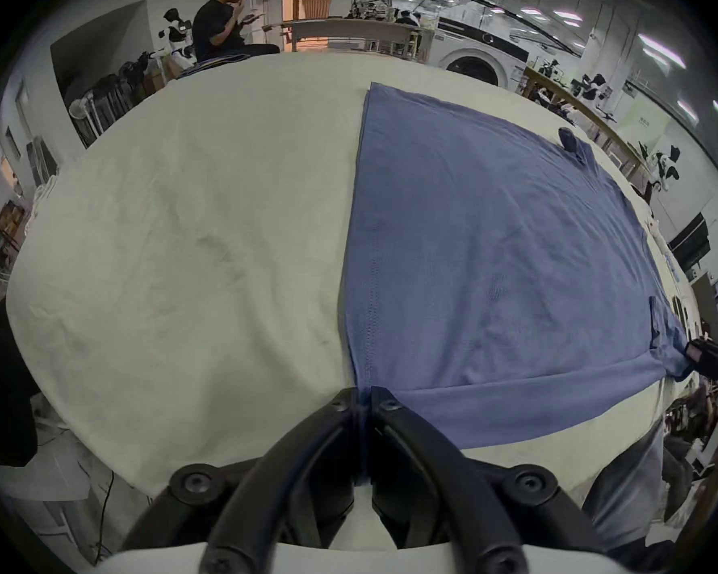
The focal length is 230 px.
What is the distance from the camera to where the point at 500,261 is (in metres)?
0.17

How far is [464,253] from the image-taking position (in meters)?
0.16

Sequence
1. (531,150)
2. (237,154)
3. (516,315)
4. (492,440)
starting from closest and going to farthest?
(492,440) → (516,315) → (237,154) → (531,150)

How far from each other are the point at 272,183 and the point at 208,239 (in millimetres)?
71

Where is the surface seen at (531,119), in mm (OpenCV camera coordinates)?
(476, -466, 399)

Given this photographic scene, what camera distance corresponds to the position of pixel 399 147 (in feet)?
0.71

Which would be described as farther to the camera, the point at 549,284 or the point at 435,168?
the point at 435,168

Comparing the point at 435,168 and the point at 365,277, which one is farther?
the point at 435,168

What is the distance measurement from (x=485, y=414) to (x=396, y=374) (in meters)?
0.07

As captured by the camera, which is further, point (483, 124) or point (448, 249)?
point (483, 124)

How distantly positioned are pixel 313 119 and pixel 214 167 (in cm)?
13.1

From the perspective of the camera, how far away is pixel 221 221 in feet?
0.50

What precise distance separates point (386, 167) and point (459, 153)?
0.11m

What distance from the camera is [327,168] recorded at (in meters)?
0.19

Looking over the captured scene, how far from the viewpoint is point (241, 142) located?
0.20 meters

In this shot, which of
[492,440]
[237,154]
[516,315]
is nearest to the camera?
[492,440]

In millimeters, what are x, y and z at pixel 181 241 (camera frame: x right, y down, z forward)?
(-138, -36, 142)

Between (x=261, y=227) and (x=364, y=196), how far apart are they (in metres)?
0.09

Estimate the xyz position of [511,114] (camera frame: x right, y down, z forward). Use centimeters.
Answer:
(36.7, -41.8, 36.8)

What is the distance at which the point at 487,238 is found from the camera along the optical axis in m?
0.17

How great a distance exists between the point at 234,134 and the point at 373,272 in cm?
24.0

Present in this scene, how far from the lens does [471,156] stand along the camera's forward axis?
9.03 inches

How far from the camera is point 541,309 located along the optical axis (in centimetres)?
16.0
